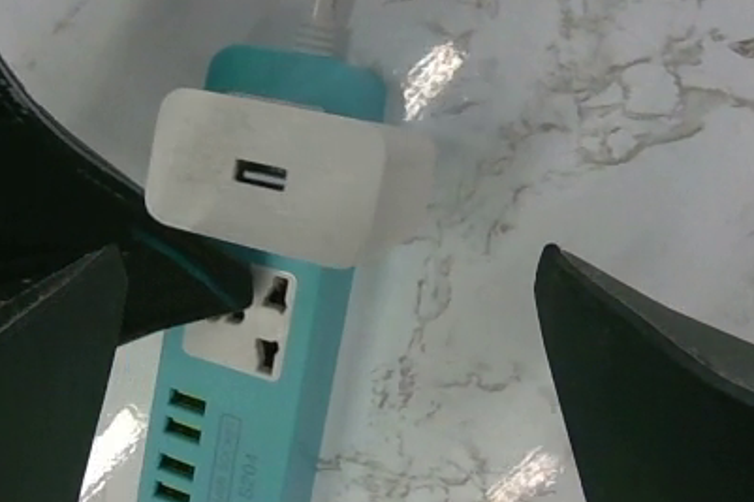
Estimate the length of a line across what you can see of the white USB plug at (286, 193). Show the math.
Physical size: about 3.1 cm
Opposite edges: (274, 253), (303, 110)
Apparent size = sqrt((303 - 274)^2 + (253 - 110)^2) = 146 px
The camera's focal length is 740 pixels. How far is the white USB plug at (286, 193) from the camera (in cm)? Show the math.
Depth = focal length * physical size / apparent size = 740 * 3.1 / 146 = 15.7 cm
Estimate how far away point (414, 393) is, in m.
0.238
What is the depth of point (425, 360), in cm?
23.6
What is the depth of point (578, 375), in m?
0.126
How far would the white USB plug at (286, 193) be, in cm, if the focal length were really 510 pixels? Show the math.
Depth = focal length * physical size / apparent size = 510 * 3.1 / 146 = 10.8 cm
